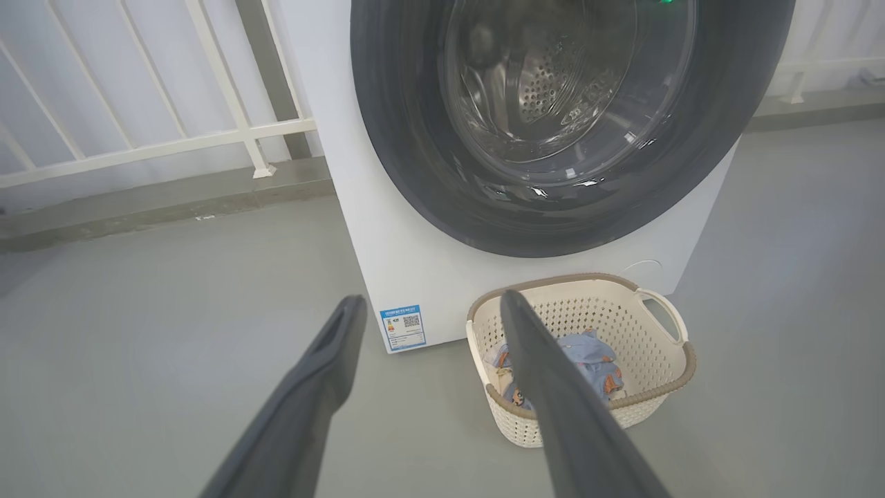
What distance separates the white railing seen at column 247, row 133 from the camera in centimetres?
roughly 109.0 centimeters
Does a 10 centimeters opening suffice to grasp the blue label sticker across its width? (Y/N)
Y
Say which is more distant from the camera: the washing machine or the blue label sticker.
the blue label sticker
